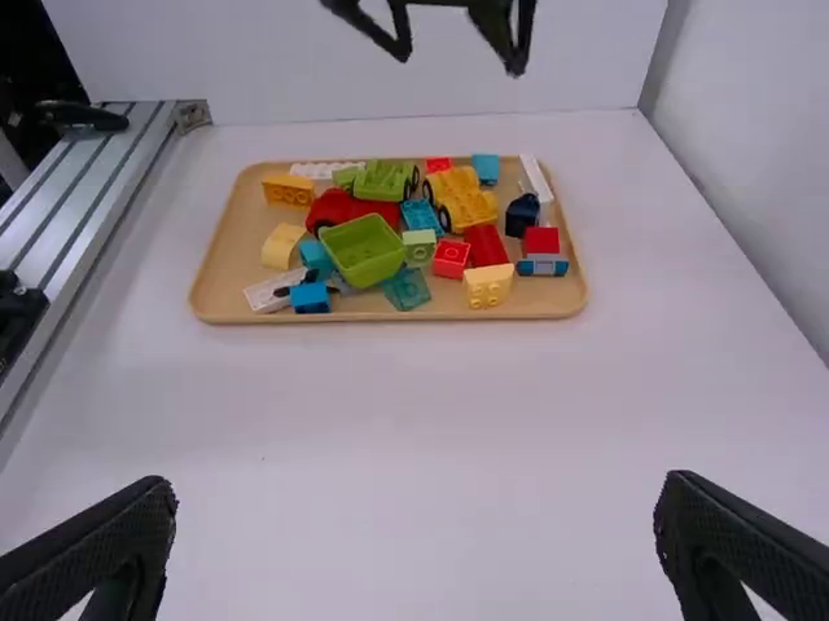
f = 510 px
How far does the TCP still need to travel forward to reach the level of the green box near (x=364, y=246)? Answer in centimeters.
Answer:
41.0 cm
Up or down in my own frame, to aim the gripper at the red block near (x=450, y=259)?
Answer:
down
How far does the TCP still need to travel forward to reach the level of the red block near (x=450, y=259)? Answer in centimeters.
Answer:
39.8 cm
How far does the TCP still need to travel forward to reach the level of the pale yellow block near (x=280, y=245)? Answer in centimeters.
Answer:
41.7 cm
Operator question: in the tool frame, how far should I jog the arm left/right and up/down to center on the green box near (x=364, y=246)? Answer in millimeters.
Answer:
53 mm left; 84 mm down
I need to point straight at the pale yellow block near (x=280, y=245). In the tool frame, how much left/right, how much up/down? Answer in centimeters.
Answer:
13.8 cm left; 8.5 cm down
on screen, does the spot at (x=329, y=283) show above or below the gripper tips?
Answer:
above
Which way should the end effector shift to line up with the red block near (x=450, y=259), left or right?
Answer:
right
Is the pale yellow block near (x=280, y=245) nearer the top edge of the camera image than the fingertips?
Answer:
yes
